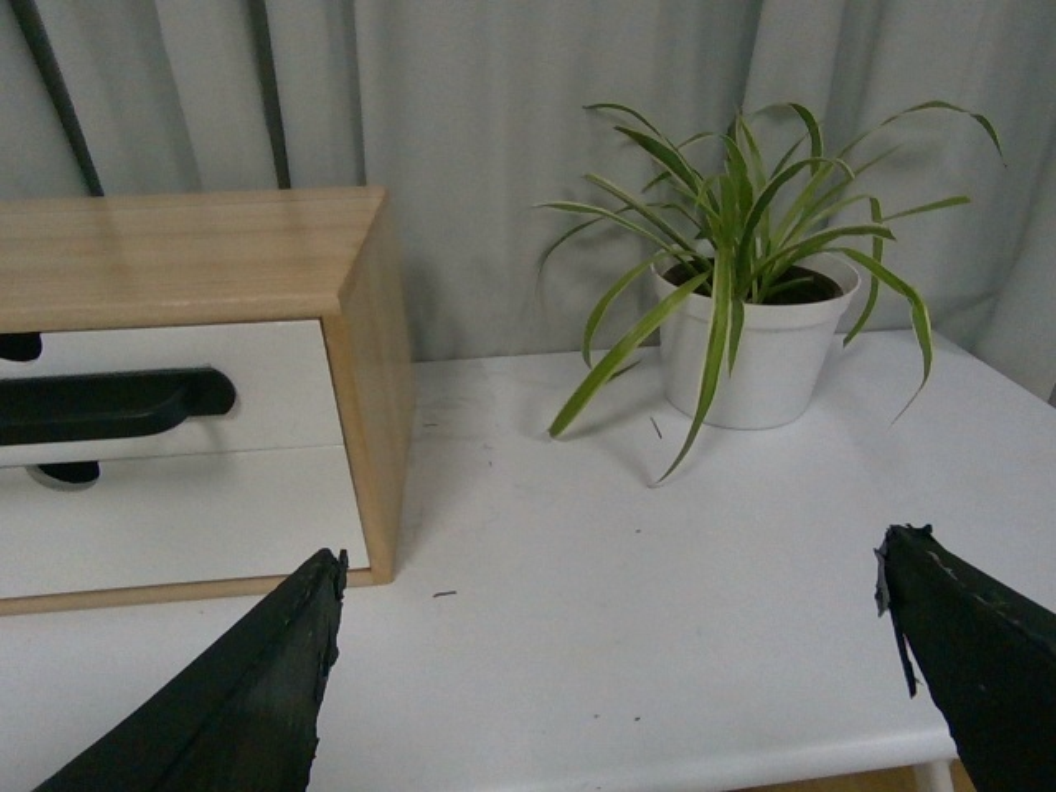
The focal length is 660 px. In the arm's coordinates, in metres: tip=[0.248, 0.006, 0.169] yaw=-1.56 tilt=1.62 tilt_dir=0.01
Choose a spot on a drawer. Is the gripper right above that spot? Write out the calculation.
Drawer: pixel (282, 388)
Where the gripper would land: below the image
Gap right in the image ≈ -0.146 m
Gap up in the image ≈ 0.246 m
Image right, in the arm's axes = (cos(yaw), sin(yaw)) = (cos(-1.56), sin(-1.56)) = (0.011, -1.000)
Image up, in the arm's axes = (-sin(yaw), cos(yaw)) = (1.000, 0.011)
Move = gap right × image right + gap up × image up = -0.146 × (0.011, -1.000) + 0.246 × (1.000, 0.011) = (0.244, 0.149) m
Target = tip + move = (0.248, 0.006) + (0.244, 0.149) = (0.492, 0.155) m
Length of the move = √(0.244² + 0.149²) = 0.286 m
Lined up (within 0.02 m)? 0.286 ≥ 0.02, so no
